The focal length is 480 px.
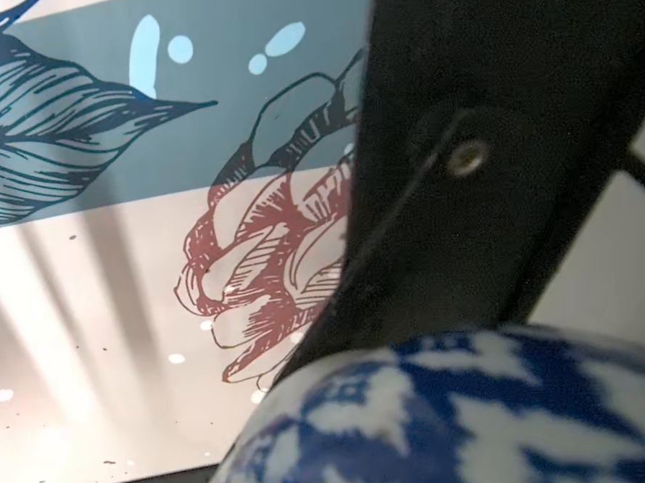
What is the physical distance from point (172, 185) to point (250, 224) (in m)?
0.05

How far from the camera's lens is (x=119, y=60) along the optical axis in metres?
0.19

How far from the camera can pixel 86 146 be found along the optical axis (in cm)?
20.3

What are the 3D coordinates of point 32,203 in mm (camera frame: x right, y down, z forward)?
(-138, -19, 210)

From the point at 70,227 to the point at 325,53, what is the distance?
0.14 meters

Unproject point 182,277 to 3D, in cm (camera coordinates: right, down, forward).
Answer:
(-8.0, 1.8, 26.9)

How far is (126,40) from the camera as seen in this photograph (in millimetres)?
185

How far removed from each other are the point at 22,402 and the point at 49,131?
206 mm

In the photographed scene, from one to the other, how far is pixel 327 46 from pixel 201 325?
166 millimetres

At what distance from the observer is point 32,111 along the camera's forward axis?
186mm

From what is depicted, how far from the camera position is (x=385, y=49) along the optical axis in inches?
3.16

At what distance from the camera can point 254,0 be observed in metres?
0.19

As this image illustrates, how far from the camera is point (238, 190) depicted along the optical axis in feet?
0.80

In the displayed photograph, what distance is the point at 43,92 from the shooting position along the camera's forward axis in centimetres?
18.3

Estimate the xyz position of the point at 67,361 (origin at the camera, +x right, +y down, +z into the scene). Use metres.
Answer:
(-0.166, 0.073, 0.283)

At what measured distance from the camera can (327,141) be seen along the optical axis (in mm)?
242
